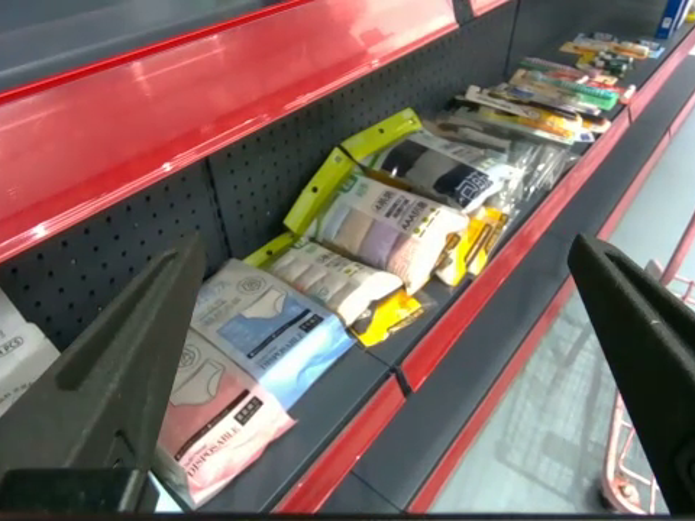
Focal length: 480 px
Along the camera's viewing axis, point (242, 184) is 66.7 cm out.
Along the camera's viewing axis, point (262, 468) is 46.7 cm out.
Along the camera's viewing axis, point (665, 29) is 124.9 cm out.
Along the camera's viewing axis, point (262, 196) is 70.2 cm out.
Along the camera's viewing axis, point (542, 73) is 107.5 cm out.
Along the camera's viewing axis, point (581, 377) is 109.6 cm out.
